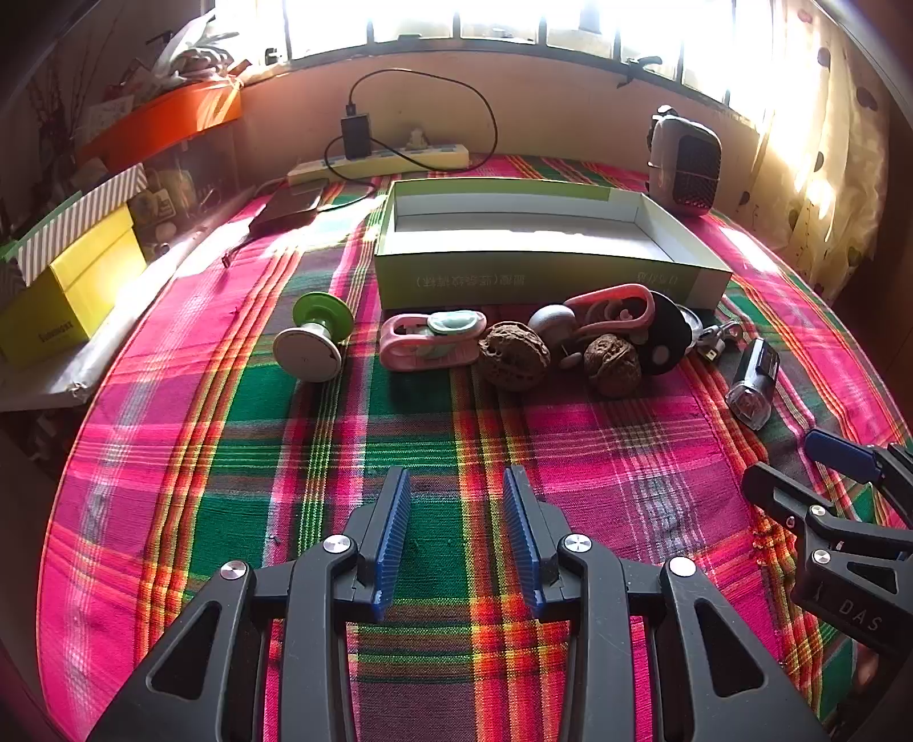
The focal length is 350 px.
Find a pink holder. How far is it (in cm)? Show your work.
Location: (410, 346)
Endpoints: (379, 343), (476, 341)
Apparent span = √((476 − 379)² + (343 − 341)²) = 97 px
Physical span ≈ 4.4 cm
Distance from the camera = focal length × physical span ÷ apparent span = 350 × 4.4 ÷ 97 = 15.9 cm
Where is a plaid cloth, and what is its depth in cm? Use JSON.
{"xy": [204, 459], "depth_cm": 13.2}
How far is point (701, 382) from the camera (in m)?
0.163
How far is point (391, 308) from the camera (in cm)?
19.6
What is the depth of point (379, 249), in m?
0.179
